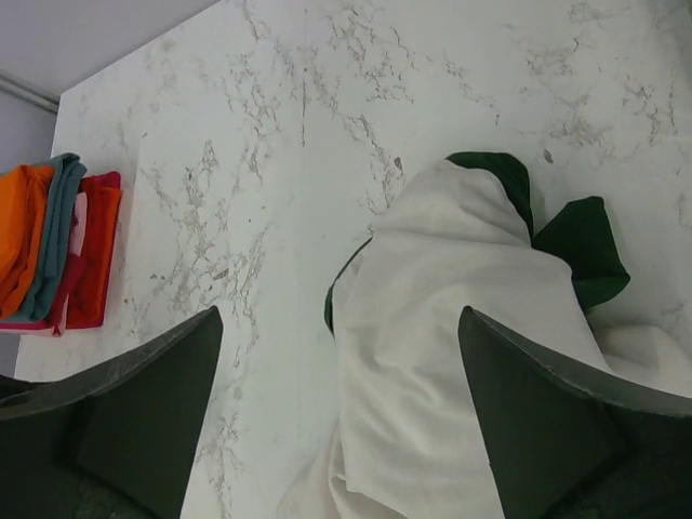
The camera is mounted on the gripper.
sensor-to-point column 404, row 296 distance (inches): 11.3
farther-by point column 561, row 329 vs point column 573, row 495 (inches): 5.1
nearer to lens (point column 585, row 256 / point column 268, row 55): point column 585, row 256
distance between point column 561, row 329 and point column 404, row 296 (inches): 4.2
